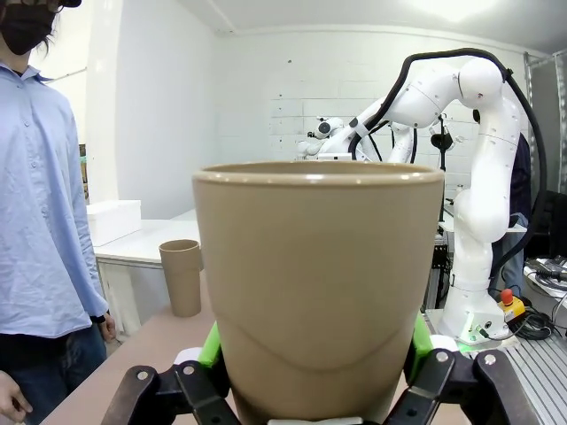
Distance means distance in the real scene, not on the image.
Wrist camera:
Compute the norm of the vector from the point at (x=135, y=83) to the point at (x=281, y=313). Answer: 2.29 m
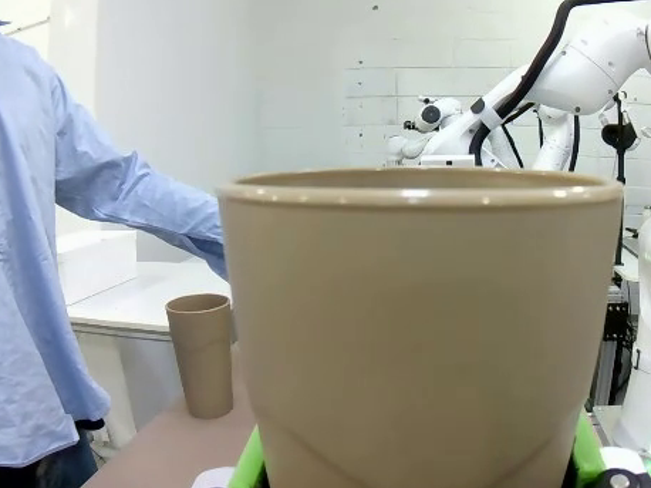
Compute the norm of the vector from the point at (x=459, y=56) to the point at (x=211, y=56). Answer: 1.68 m
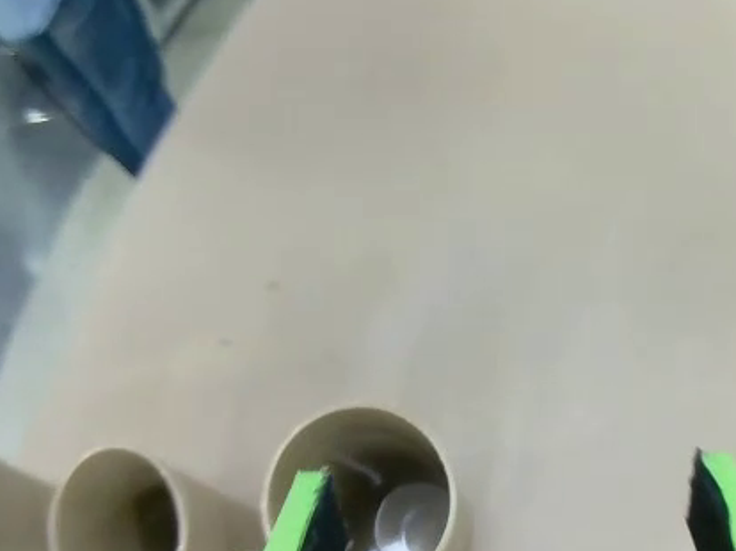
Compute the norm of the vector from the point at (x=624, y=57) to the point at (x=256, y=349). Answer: 0.41 m
